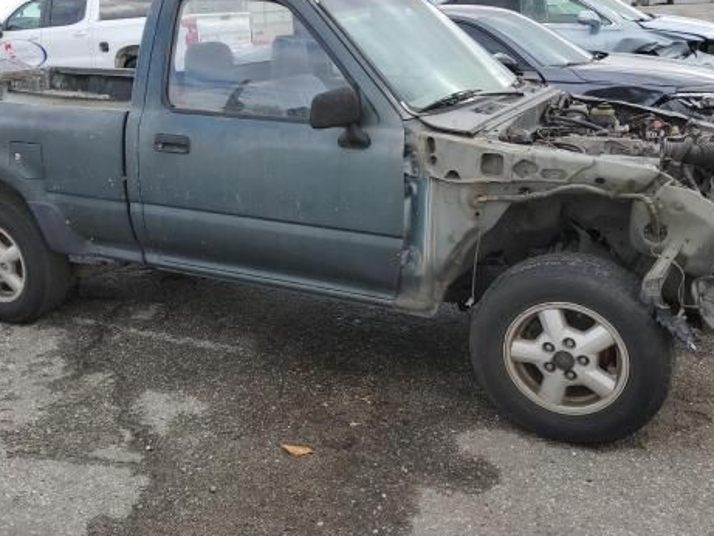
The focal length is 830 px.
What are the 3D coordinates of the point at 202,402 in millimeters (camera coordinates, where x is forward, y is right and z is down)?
(3908, -732, 632)

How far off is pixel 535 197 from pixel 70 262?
2.77 m

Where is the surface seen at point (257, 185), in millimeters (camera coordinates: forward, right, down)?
(3768, -455, -381)

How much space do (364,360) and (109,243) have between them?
149cm

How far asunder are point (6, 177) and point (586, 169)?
3.02 meters

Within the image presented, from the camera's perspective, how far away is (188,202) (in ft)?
13.0

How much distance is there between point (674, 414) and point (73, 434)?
104 inches

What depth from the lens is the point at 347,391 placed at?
13.1ft

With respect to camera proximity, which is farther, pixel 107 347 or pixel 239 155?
pixel 107 347

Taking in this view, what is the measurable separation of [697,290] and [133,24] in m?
11.1

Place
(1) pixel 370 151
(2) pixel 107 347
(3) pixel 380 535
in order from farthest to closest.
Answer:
(2) pixel 107 347
(1) pixel 370 151
(3) pixel 380 535

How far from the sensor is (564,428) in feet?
11.4

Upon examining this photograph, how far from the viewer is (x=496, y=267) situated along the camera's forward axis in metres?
3.85

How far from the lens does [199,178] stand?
390cm

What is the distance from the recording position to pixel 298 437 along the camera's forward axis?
3600mm

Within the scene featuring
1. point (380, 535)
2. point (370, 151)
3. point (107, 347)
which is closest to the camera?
point (380, 535)

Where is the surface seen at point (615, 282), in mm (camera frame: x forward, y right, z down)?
(3300, 1009, 55)

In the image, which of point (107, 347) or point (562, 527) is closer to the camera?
point (562, 527)

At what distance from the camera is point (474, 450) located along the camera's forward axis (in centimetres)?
351

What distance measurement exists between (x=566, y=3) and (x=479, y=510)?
9.68m

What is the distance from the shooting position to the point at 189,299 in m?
5.21

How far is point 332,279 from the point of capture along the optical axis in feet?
12.5

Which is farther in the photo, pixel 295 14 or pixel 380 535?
pixel 295 14
